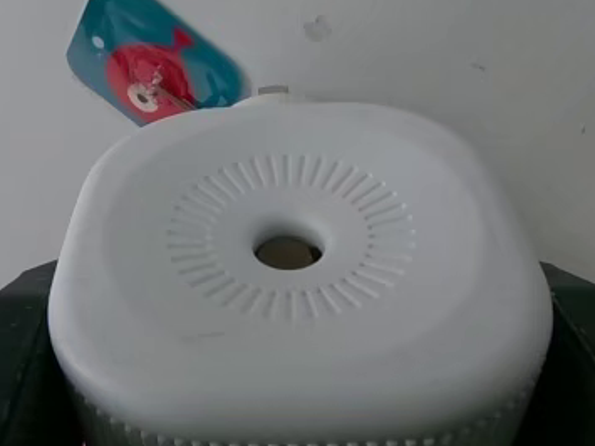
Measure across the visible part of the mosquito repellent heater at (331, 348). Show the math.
True size: about 5.0 cm
Endpoints: (54, 348), (545, 348)
Size in pixels = 545 - 54 = 491 px
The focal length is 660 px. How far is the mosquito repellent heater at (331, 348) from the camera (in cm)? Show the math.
Depth = focal length * true size / size in pixels = 660 * 5.0 / 491 = 6.7 cm
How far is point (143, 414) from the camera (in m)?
0.06
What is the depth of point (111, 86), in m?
0.33
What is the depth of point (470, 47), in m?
0.24
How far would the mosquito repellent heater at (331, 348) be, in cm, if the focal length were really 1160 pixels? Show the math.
Depth = focal length * true size / size in pixels = 1160 * 5.0 / 491 = 11.8 cm
